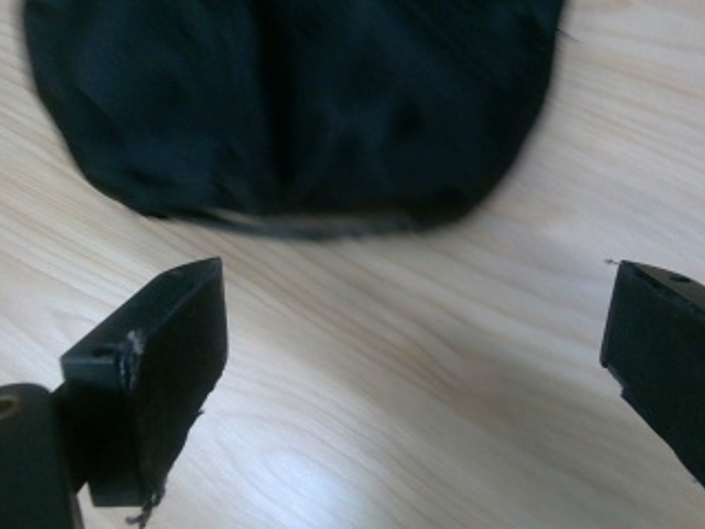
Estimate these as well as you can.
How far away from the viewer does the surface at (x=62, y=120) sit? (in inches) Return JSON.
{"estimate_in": 8.2}
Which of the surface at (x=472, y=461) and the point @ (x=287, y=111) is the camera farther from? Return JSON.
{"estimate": "point @ (x=287, y=111)"}
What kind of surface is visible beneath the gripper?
A light surface with wood grain
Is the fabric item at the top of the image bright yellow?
No, the fabric item at the top of the image is very dark, appearing black or dark navy.
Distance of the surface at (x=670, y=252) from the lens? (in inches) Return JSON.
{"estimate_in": 6.6}
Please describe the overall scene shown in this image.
The image shows a pale, wood-grained surface viewed from a camera near a gripper. Two dark gripper fingers with worn edges appear at the left and right, spread apart. A dark, blurry item resembling fabric, with a rounded lower edge, extends in from the top.
